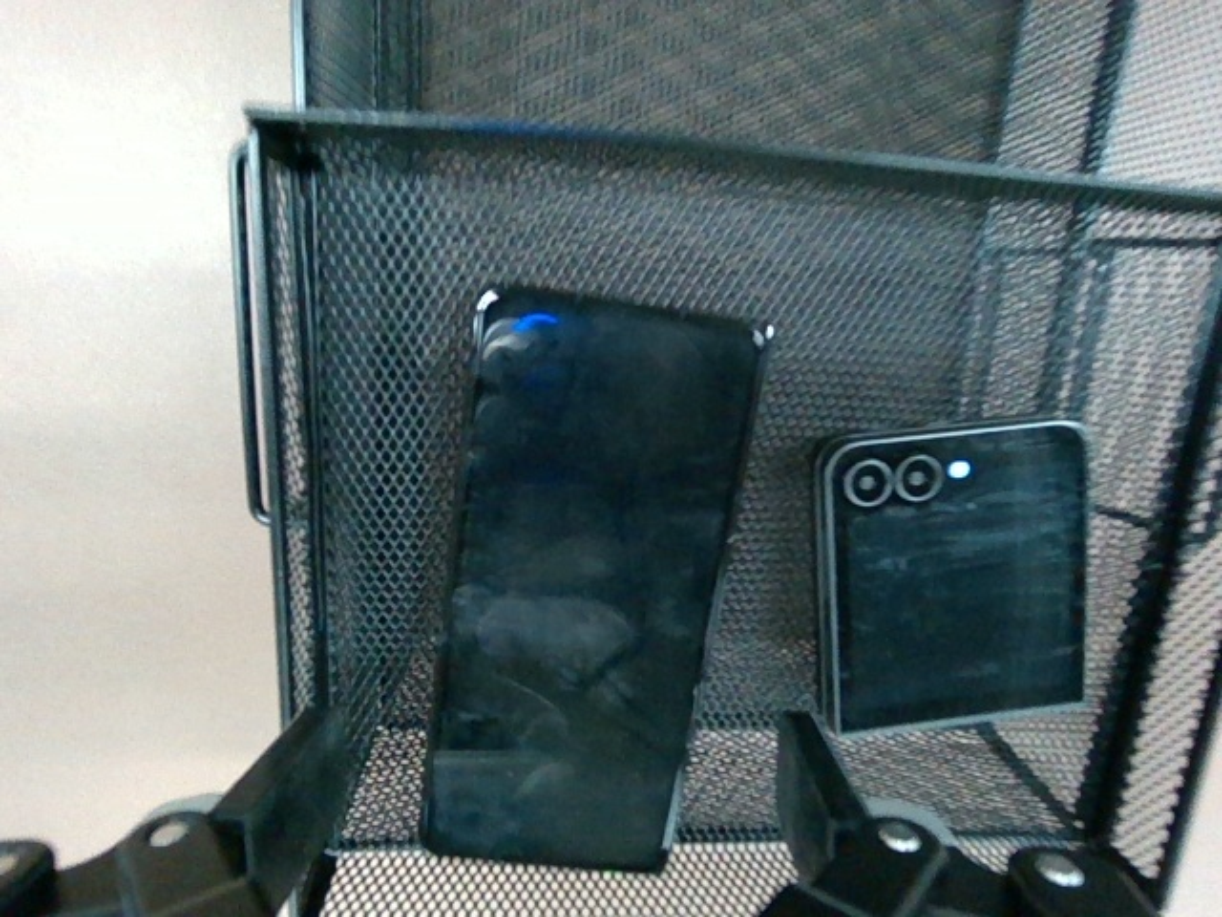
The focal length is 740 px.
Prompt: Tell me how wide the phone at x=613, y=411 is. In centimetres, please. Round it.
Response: 7

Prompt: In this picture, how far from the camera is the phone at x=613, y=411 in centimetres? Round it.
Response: 18

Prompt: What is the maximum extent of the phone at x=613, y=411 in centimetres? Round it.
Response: 15

